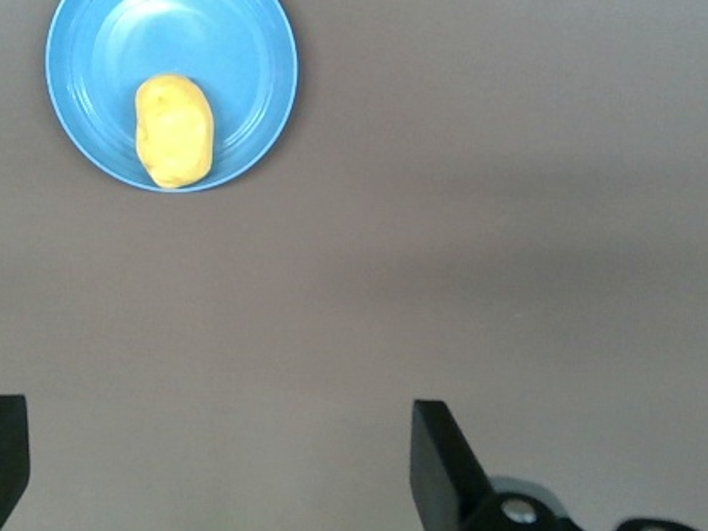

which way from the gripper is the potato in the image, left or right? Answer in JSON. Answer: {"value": "left"}
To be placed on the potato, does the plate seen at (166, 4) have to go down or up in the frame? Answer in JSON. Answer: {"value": "down"}
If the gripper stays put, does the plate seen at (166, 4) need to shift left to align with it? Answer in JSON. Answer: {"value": false}
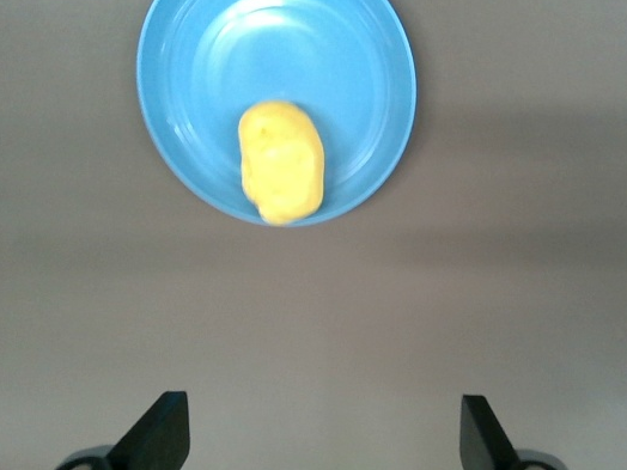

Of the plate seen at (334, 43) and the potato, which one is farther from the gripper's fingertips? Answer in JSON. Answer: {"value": "plate"}
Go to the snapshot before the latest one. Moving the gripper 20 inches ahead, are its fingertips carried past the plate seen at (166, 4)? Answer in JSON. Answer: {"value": true}
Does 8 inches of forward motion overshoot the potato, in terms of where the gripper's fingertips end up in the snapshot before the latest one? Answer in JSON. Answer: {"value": false}
